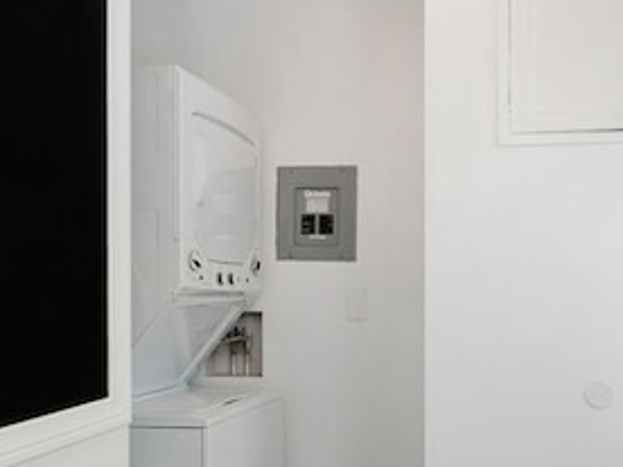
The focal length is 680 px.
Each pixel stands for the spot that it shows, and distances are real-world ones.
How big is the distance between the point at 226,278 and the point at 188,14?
4.21 feet

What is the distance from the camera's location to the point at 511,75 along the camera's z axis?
2.04 meters

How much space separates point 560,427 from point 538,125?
918 mm

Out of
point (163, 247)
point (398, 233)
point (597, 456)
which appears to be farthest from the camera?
point (398, 233)

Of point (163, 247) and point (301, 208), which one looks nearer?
point (163, 247)

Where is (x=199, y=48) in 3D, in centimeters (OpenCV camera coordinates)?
(-45, -78, 314)

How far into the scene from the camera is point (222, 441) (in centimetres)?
223

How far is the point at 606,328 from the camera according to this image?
1899mm

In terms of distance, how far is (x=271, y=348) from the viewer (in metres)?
2.90

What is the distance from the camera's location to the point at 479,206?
2.05 meters

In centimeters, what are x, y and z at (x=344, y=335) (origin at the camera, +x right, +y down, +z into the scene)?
(14, 43, 282)

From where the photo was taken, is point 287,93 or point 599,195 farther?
point 287,93

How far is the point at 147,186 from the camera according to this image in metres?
2.29

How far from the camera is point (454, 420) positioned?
6.56ft

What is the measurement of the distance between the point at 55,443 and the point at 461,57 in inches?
60.8

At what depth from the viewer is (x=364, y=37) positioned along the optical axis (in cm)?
293

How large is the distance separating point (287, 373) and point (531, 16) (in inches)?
66.1

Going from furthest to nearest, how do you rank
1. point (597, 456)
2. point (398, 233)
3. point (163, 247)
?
point (398, 233), point (163, 247), point (597, 456)

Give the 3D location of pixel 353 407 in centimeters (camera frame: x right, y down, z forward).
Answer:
(18, 73, 279)

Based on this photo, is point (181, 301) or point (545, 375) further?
point (181, 301)

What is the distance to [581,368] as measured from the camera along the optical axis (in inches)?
75.1

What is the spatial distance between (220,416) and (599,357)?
122 centimetres

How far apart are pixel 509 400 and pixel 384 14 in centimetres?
172
